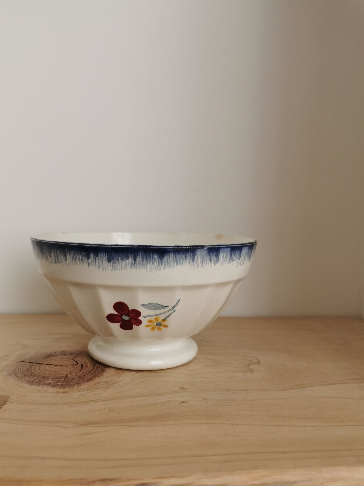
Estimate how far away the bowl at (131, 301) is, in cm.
29.9
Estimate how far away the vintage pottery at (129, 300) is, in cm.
29.9
